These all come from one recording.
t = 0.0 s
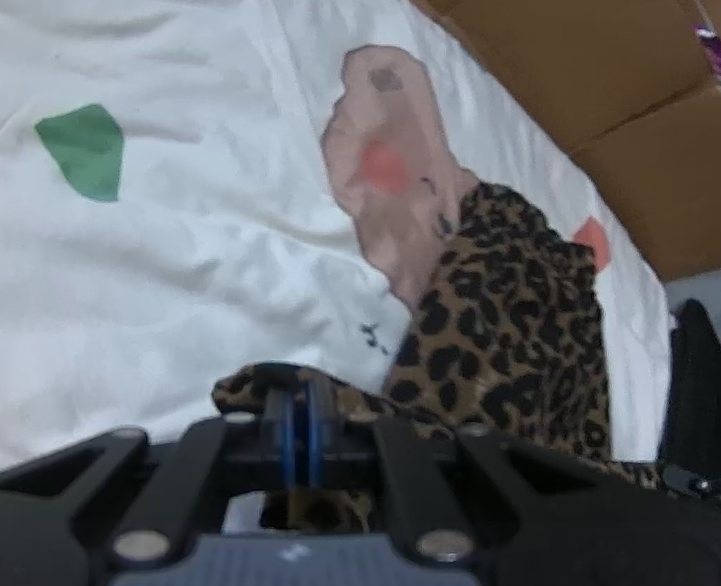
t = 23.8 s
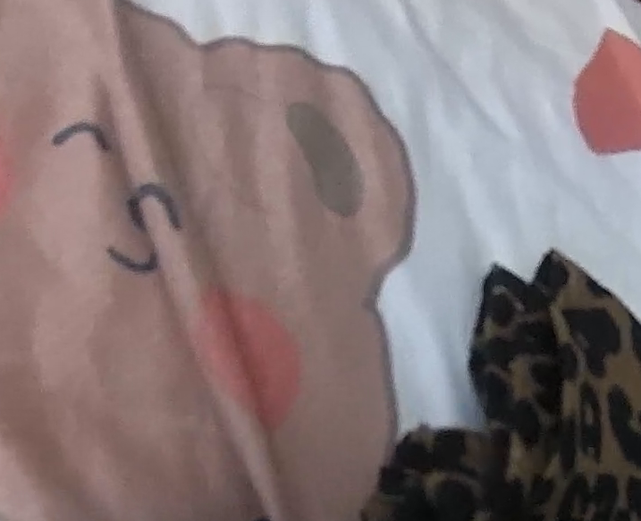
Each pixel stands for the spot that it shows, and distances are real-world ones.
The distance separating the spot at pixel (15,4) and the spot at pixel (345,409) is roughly 5 in.
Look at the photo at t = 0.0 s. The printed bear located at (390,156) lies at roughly 13 in from the camera.
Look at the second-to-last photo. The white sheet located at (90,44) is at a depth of 9 in.
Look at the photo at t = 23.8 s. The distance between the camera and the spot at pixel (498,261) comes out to 7 in.
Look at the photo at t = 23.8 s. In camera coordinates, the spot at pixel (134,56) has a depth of 6 in.
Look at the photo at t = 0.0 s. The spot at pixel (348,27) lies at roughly 13 in from the camera.
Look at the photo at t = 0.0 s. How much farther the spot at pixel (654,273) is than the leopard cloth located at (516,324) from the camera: 11 in.
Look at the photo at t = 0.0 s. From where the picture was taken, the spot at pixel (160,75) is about 10 in away.
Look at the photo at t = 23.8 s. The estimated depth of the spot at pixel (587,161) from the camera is 9 in.
